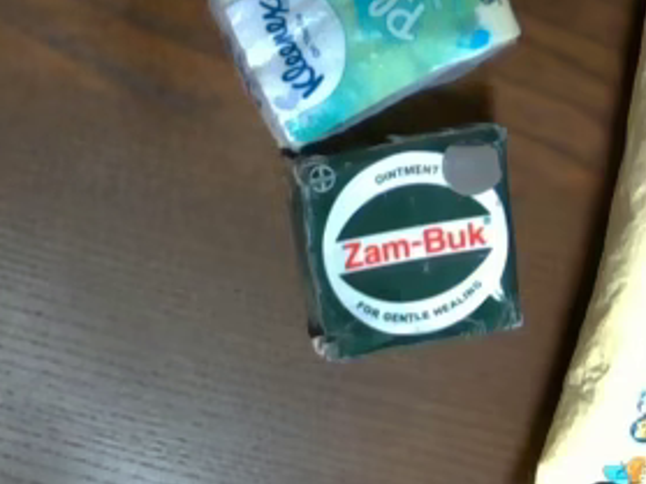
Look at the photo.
**What distance separates the spot at [244, 100] from the camera?**
239mm

**depth from camera for the spot at [329, 17]**
208mm

**How far is the spot at [431, 448] from me, looking through this camera?**
271mm

**depth from camera for the spot at [334, 211]**
225mm

